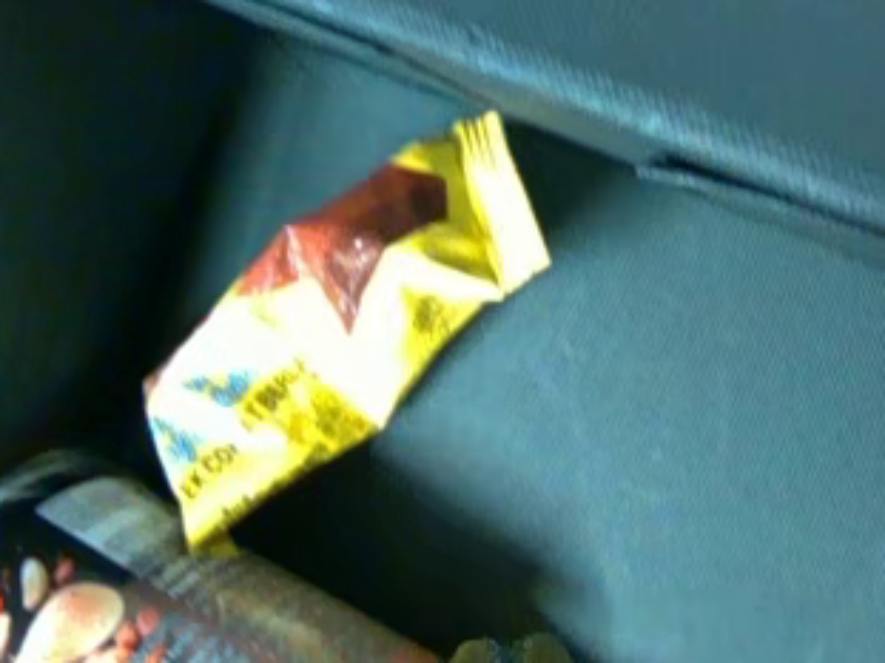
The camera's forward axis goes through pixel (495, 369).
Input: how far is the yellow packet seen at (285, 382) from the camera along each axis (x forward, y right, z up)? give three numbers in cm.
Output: 19.3, -4.4, -0.3
